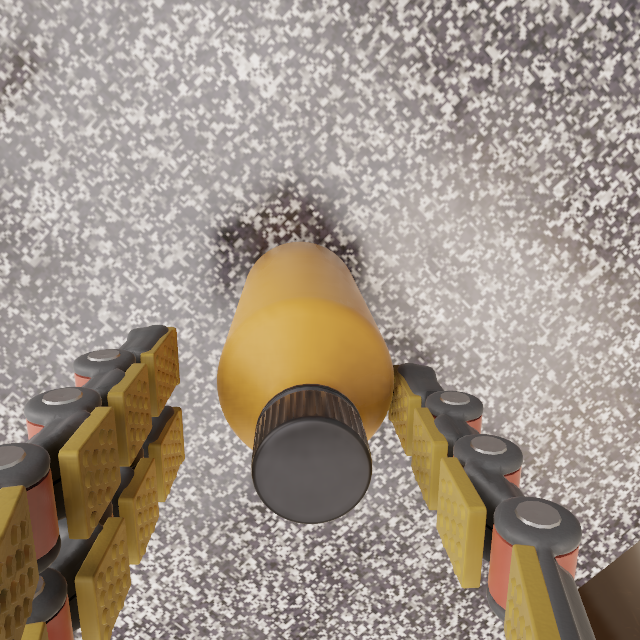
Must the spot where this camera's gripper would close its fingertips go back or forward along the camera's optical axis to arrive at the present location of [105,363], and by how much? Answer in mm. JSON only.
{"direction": "back", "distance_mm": 23}

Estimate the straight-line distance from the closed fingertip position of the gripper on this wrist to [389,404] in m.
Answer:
0.031

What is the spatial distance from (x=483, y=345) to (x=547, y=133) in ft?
0.333

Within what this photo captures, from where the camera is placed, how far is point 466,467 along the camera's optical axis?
0.405ft

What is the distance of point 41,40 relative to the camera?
0.798ft

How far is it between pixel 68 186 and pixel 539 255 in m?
0.217

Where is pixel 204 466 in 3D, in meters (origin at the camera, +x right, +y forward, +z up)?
(-0.059, 0.300, -0.074)

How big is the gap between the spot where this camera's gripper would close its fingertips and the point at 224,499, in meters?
0.159

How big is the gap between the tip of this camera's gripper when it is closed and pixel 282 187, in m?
0.131

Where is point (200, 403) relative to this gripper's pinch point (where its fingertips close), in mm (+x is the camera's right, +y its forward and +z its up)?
(-49, 124, -13)

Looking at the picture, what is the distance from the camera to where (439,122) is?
0.260 m

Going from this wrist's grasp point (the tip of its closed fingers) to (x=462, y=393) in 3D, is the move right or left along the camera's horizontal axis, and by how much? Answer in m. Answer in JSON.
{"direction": "right", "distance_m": 0.048}

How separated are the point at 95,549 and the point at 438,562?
0.815ft

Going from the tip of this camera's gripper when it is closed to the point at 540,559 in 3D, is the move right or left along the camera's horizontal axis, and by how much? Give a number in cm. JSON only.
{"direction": "right", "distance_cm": 4.6}

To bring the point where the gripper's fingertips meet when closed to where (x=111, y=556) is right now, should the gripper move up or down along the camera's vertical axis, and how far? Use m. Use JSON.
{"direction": "down", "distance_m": 0.020}

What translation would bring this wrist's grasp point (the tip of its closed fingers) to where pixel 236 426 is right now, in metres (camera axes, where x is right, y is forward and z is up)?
(-0.014, 0.000, -0.002)

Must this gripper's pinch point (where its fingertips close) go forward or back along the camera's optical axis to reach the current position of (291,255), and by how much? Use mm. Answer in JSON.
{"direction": "forward", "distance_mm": 67}

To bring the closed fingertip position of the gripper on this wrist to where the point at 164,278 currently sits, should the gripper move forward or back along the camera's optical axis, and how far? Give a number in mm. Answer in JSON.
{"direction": "forward", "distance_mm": 107}

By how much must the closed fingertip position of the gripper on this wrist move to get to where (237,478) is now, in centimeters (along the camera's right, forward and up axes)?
(-3.2, 13.7, -5.3)

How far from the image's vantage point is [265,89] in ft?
0.829
